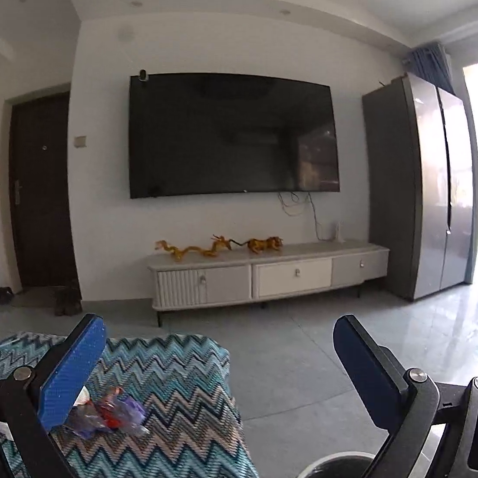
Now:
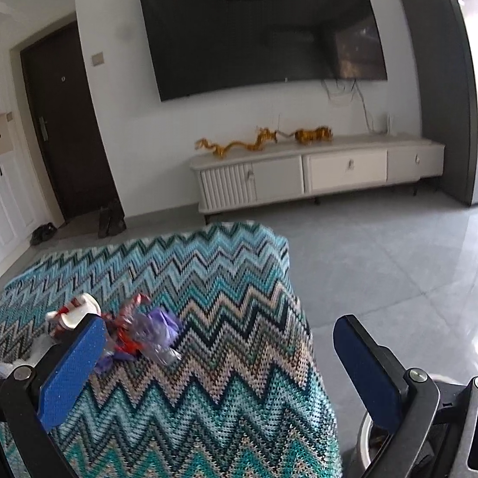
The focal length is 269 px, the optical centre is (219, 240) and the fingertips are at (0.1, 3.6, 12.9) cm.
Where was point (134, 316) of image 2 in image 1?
[115, 402]
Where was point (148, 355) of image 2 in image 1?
[124, 430]
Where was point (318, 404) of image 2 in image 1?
[244, 466]
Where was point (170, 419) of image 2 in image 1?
[141, 472]
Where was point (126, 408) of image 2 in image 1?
[108, 464]
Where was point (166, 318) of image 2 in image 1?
[136, 405]
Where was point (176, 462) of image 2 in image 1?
out of view
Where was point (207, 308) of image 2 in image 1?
[164, 401]
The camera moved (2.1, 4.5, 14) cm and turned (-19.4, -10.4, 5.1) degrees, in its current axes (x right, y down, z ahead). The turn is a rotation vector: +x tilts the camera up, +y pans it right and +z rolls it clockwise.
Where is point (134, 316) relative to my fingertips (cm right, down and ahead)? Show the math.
Same point in image 1: (115, 402)
Lens distortion: too large to triangulate
Depth by eye ≈ 28.6 cm
Right of the camera ≈ -9.6 cm
Down from the camera ≈ 8.7 cm
Offset = (right, down, depth) - fingertips = (-9.6, 8.7, 28.6) - (0.1, 3.6, 12.9) = (-9.7, 5.1, 15.7) cm
Between the fingers? no
